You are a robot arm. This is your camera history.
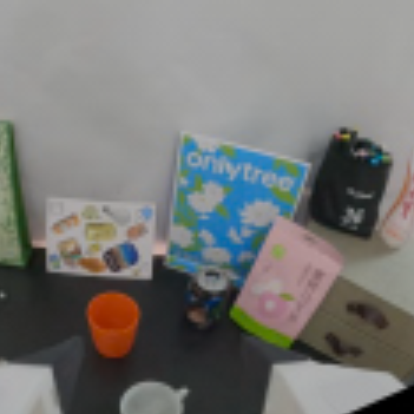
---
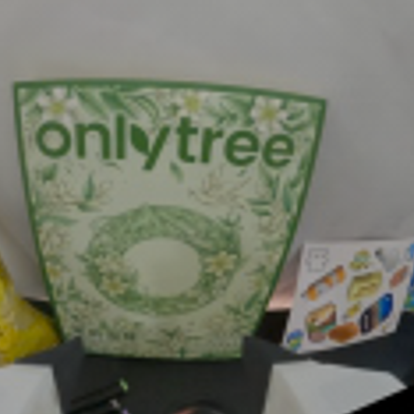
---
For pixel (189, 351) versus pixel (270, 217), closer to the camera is pixel (270, 217).
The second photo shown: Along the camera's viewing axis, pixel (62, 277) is 24.0 centimetres out.
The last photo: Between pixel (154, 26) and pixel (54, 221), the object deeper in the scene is pixel (54, 221).
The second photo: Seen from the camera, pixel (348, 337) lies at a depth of 35.8 centimetres.
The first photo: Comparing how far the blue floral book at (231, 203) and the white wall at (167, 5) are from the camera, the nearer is the white wall.
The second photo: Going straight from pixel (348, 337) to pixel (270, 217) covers 25.9 centimetres.
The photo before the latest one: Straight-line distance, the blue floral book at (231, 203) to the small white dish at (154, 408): 34.3 centimetres.
